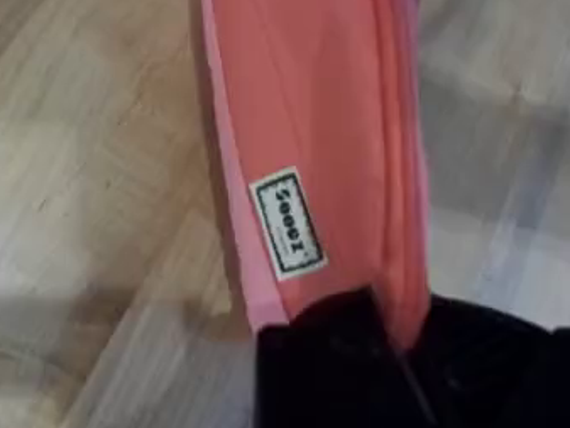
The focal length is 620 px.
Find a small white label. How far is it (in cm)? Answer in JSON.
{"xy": [300, 257], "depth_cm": 20.1}
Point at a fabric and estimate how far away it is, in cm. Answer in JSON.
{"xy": [310, 2], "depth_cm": 19.3}
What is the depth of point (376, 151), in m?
0.182
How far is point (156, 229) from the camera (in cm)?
24.5
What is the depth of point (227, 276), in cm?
25.2
